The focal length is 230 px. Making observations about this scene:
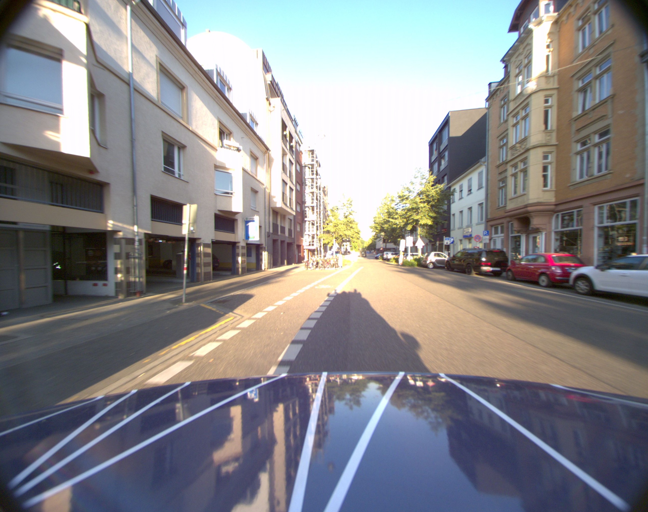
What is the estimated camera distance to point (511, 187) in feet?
53.5

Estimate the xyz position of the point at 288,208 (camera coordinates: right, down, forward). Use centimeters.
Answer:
(-371, -508, 2312)

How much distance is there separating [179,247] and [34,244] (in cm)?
1013

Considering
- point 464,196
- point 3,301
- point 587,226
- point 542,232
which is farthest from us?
point 464,196

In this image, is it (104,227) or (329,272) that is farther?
(329,272)

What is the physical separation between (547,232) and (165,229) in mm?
21498

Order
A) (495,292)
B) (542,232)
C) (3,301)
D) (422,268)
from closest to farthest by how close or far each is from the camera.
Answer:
(3,301), (495,292), (542,232), (422,268)

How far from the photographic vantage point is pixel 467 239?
25.4 meters

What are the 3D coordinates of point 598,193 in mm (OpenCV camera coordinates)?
(13790, -3299, 11490)

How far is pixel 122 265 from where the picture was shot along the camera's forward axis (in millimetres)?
7649

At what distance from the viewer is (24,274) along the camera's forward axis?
6384 millimetres

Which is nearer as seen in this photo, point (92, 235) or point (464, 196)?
point (92, 235)

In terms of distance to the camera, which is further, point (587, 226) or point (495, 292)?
point (587, 226)

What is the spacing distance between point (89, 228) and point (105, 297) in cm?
263

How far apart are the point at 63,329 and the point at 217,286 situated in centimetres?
621

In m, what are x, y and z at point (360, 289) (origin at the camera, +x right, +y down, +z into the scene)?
(1.59, 1.40, 10.35)

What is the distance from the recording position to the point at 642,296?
627cm

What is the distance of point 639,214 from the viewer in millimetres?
9880

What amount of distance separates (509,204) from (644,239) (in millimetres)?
7453

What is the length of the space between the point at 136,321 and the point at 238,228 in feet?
33.1

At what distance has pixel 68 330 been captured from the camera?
5.07 meters

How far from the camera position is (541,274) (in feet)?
32.5

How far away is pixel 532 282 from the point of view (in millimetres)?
10468
